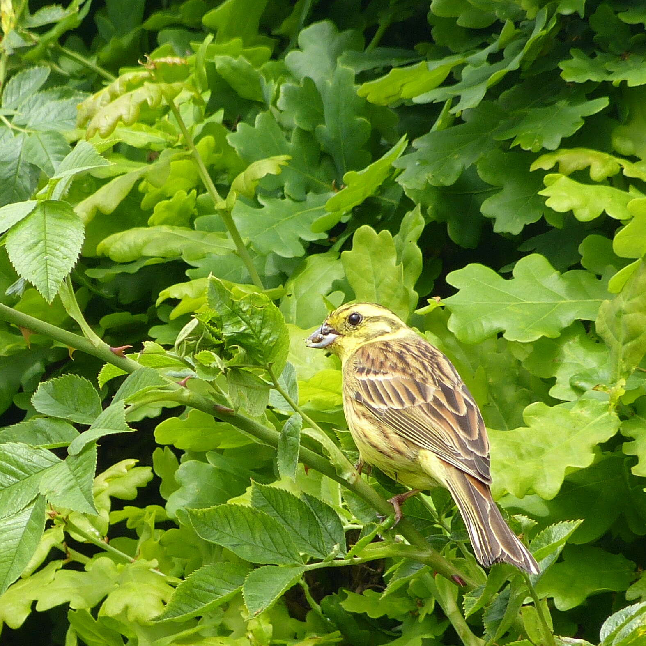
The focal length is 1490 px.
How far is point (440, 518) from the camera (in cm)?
63.5
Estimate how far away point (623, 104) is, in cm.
82.8
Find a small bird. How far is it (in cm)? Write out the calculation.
Location: (417, 421)
Opposite edges: (341, 307), (528, 572)
Span in pixels = sqrt((528 - 341)^2 + (572 - 307)^2) = 324 px
Physical span: about 15.2 cm
Depth = focal length * physical span / span in pixels = 1490 * 15.2 / 324 = 69.9 cm
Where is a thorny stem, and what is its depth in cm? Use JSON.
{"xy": [194, 403], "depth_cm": 56.8}
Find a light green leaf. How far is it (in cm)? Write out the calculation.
Location: (521, 300)
Opposite edges: (447, 306), (605, 293)
Span in pixels = sqrt((605 - 447)^2 + (306 - 293)^2) = 159 px
Physical span: about 8.2 cm
Depth = focal length * physical span / span in pixels = 1490 * 8.2 / 159 = 76.8 cm
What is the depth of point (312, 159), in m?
0.897
